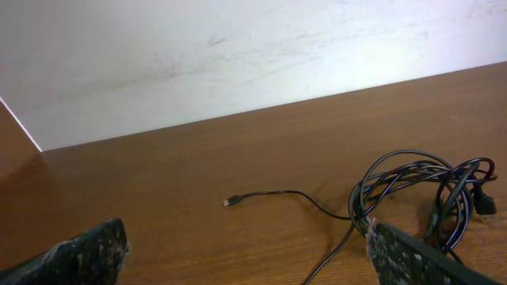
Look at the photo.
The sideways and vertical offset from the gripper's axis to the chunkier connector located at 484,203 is 23.5 centimetres to the right and 9.7 centimetres down.
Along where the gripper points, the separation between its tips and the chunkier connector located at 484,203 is 13.5 centimetres.
